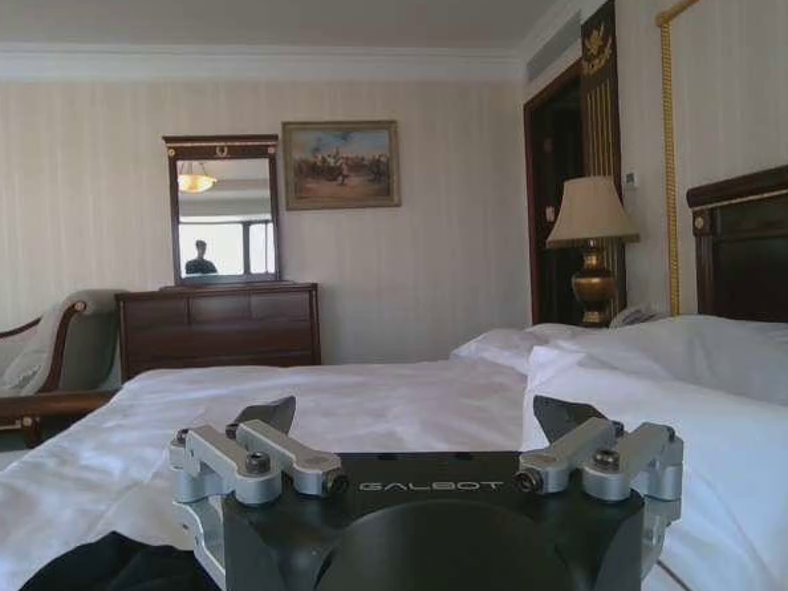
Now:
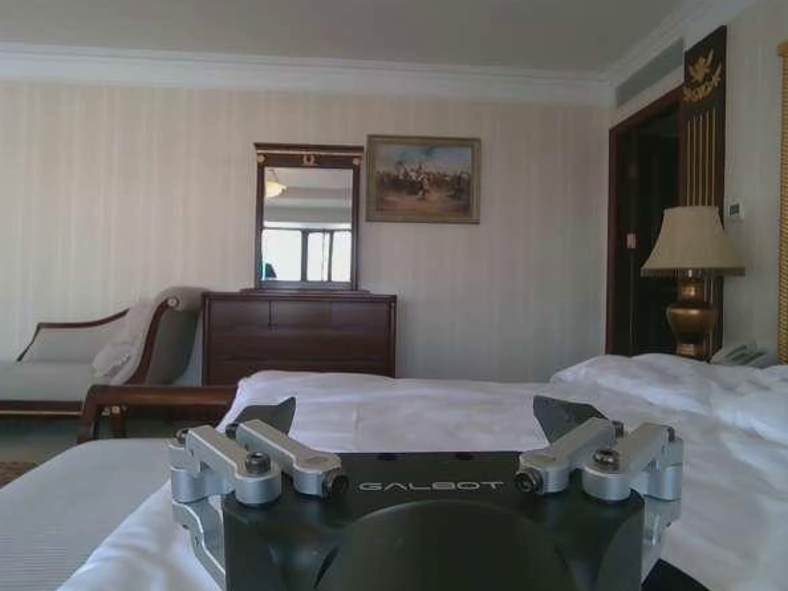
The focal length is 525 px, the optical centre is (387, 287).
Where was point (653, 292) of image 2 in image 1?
[572, 263]
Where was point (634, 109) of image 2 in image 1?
[543, 84]
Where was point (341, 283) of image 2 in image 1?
[262, 275]
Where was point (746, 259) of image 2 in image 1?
[640, 226]
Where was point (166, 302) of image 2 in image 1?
[73, 306]
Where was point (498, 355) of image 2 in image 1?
[428, 335]
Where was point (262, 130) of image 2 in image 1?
[171, 123]
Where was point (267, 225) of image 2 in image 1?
[183, 220]
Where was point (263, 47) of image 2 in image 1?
[164, 36]
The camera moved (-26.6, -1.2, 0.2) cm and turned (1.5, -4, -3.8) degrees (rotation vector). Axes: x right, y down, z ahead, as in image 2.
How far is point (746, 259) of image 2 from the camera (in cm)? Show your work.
Same point in image 1: (640, 226)
Lens distortion: small
With the camera's turn undone = (640, 226) rotated by (-1.5, 4, 3.8) degrees = (689, 257)
Disparity in x = 689 - 746 = -57 px
Pixels from centre = 689 - 387 = 302 px
Depth = (focal length * move right - pixels from centre * move ahead) / disparity = (525 * (-26.6) - 302 * 0.2) / (-57) = (-13965 - 60.4) / (-57) = -14025.4 / (-57) = 246.1 cm
